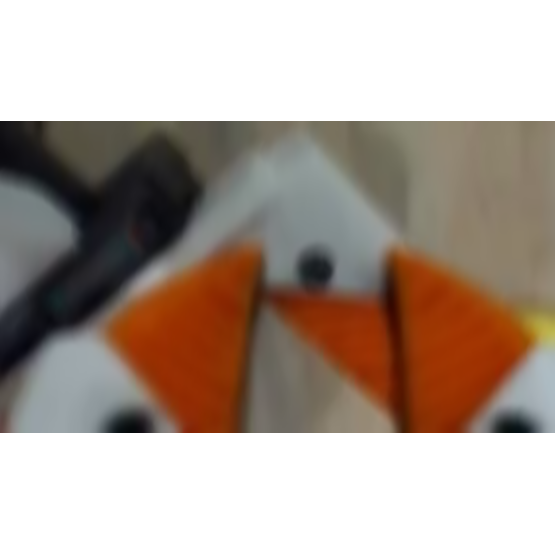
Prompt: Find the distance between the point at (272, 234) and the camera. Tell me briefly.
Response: The depth is 19.3 cm.

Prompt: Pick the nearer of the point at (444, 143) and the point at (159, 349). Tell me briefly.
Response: The point at (159, 349) is the nearer one.

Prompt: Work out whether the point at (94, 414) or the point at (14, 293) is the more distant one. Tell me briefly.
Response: The point at (14, 293) is farther.

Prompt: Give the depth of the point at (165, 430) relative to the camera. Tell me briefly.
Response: I'd say 12.3 cm.

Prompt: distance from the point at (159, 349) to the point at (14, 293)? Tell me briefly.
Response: Somewhere around 5.5 cm.

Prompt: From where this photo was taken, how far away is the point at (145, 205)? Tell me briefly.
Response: Around 17.9 cm.

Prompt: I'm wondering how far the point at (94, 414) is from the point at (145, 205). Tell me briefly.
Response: Approximately 6.8 cm.

